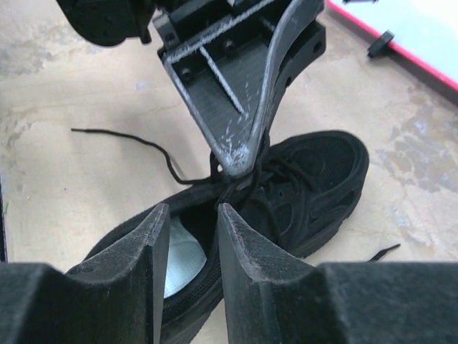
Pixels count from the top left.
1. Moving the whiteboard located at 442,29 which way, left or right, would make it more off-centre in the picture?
right
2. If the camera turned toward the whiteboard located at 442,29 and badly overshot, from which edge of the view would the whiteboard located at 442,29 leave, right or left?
left
